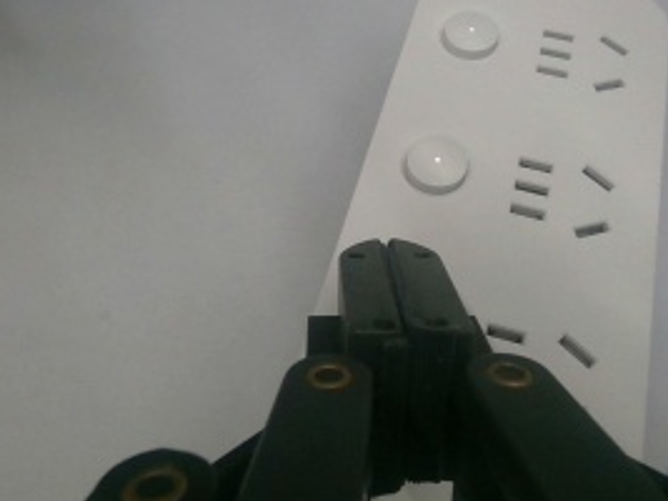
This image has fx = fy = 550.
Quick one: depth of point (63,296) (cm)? 15.0 cm.
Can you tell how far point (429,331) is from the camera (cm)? 7.3 cm.
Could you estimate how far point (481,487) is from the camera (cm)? 6.7 cm.
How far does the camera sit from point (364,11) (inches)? 7.7 in.
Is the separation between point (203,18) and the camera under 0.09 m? No.
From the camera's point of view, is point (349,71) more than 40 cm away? No.
